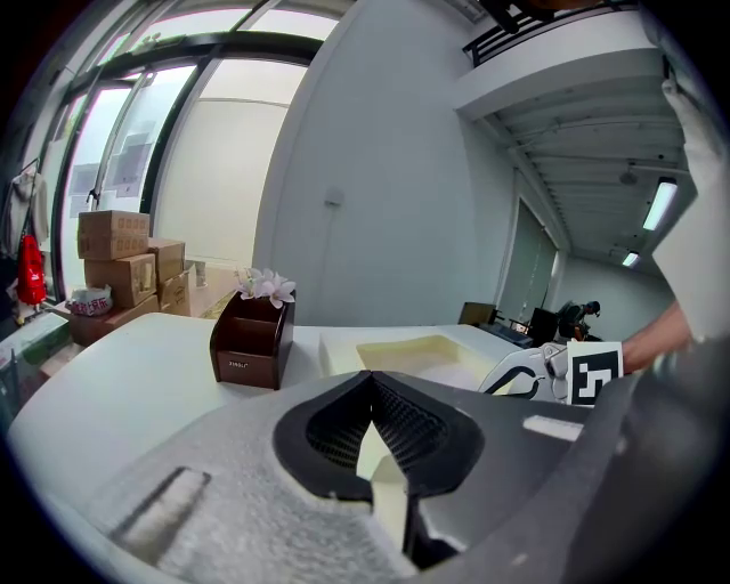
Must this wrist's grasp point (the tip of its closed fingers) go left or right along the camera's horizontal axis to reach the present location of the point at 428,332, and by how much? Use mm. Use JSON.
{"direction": "right", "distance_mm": 137}

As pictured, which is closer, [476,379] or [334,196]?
[476,379]

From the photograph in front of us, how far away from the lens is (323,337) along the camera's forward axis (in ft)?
1.00

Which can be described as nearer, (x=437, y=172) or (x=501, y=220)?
(x=437, y=172)

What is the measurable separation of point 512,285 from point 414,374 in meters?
2.75

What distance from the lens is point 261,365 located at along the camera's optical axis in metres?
0.21

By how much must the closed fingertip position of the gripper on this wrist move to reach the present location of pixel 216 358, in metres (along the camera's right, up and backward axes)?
(-0.222, -0.048, -0.079)

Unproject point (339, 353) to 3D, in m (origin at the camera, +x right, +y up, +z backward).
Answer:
(-0.043, -0.103, -0.260)

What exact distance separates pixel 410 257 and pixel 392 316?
43.3 centimetres

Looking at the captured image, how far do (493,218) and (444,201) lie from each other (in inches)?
28.10

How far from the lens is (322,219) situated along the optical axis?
87.9 centimetres

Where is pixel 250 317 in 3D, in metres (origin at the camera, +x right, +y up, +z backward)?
(-0.206, -0.053, -0.269)

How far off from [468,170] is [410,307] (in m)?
1.25

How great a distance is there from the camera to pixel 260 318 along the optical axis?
273 millimetres

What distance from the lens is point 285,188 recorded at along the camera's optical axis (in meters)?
0.77

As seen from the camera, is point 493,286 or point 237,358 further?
point 493,286

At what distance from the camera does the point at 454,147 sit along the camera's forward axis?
1055mm

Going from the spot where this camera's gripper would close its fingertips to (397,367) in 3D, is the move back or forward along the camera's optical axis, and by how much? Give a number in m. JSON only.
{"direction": "forward", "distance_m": 0.216}

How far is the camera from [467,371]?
32.9 centimetres

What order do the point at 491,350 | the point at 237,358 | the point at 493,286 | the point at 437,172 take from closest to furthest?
the point at 237,358
the point at 491,350
the point at 437,172
the point at 493,286

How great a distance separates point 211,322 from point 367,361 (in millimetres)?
392

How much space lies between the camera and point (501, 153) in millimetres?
1272

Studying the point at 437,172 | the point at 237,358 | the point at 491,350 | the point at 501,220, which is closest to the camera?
the point at 237,358

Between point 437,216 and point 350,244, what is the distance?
683 mm

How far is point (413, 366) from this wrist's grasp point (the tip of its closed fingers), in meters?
0.27

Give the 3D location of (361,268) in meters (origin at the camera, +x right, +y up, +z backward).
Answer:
(-0.036, 0.116, -1.030)

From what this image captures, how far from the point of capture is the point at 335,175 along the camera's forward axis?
2.756 feet
